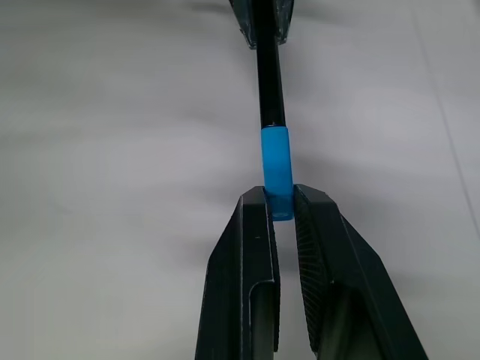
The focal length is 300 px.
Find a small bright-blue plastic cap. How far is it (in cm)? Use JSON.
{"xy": [274, 169], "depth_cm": 9.7}
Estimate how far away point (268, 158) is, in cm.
9.9
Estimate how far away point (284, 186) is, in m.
0.096
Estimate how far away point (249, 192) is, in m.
0.090
